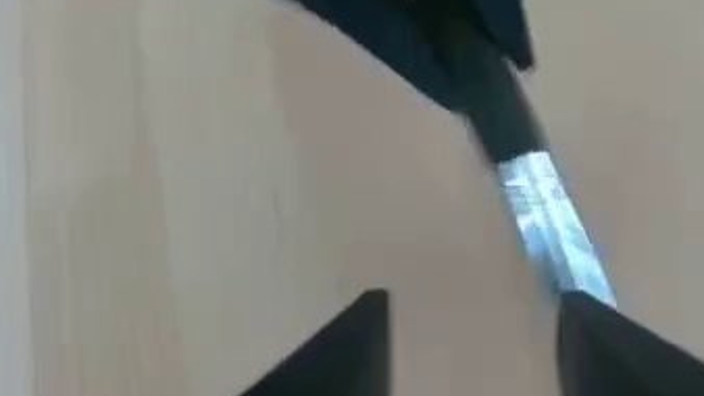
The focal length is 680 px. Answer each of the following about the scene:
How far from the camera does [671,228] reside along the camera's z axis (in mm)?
173

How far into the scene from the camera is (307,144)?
21.5 cm

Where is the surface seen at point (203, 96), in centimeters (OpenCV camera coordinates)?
(-4.9, -3.4, 23.4)

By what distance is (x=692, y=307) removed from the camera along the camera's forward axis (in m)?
0.163

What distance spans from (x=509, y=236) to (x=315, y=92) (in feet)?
0.266

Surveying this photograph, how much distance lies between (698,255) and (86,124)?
20.0 centimetres

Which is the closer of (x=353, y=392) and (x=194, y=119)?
(x=353, y=392)

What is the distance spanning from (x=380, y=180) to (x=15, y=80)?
0.488 feet

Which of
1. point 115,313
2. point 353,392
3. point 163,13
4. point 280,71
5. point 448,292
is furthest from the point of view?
point 163,13

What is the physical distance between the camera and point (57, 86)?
10.01 inches

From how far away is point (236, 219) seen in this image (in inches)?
8.25

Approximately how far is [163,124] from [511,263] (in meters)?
0.126

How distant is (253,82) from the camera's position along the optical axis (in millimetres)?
231

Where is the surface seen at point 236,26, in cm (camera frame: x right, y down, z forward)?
(-4.0, -6.0, 24.5)

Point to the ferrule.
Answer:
[552, 230]

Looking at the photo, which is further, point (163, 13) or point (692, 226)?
point (163, 13)

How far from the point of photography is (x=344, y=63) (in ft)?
0.739

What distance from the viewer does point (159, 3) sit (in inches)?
10.25
